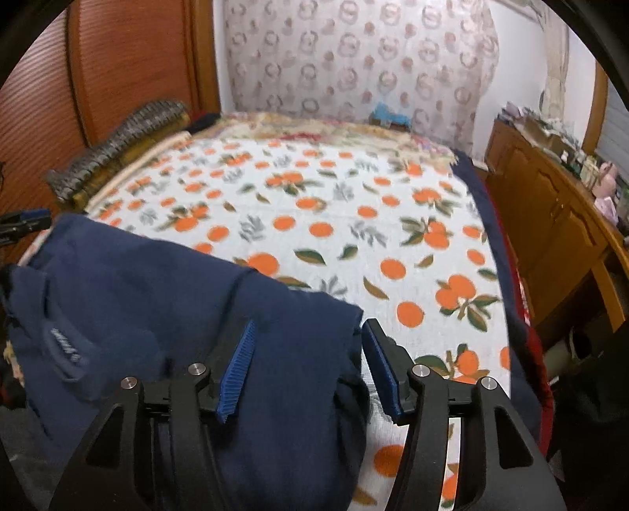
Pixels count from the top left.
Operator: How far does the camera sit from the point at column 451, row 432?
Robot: Estimated at 3.8 inches.
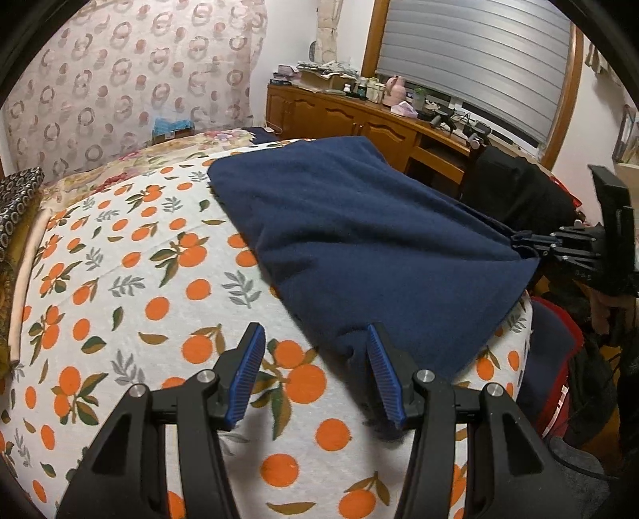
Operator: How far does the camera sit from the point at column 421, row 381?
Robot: Estimated at 2.8 inches.
